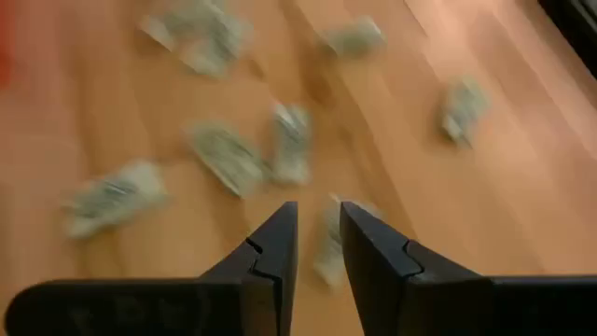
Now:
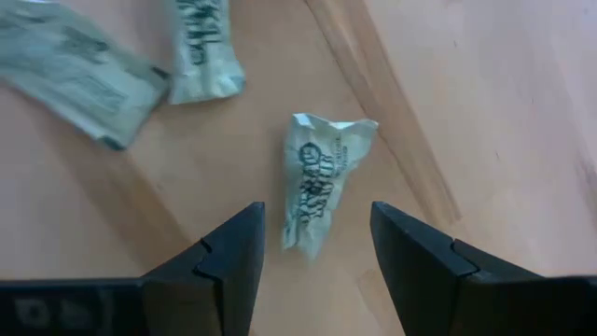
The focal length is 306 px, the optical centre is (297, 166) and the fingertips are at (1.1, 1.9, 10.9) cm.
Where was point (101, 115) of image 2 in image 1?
[235, 179]
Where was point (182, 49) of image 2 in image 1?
[281, 155]
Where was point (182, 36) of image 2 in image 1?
[282, 149]
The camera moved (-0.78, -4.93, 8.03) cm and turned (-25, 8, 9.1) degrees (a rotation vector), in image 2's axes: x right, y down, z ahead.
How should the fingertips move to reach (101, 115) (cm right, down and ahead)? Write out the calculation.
Same point in image 1: (235, 179)
Lens distortion: small
With the camera's turn undone = (235, 179) rotated by (25, -8, -9.1) degrees = (174, 52)
Disparity in x = 174 − 101 = 73 px
Pixels from centre = 174 − 297 = -123 px
Depth = (focal length × move right − pixels from centre × move ahead) ÷ disparity = (306 × (-0.78) − (-123) × 8.03) ÷ 73 = (-238.68 − (-987.69)) ÷ 73 = 749.01 ÷ 73 = 10.3 cm
Right of the camera = (x − centre x) × depth ÷ focal length = (101 − 297) × 10.3 ÷ 306 = -6.6 cm
Down from the camera = (y − centre y) × depth ÷ focal length = (115 − 166) × 10.3 ÷ 306 = -1.7 cm
From the fingertips = (right, down, depth) − fingertips = (-6.6, -1.7, 10.3) − (1.1, 1.9, 10.9) = (-7.7, -3.6, -0.6) cm
Between the fingers? no
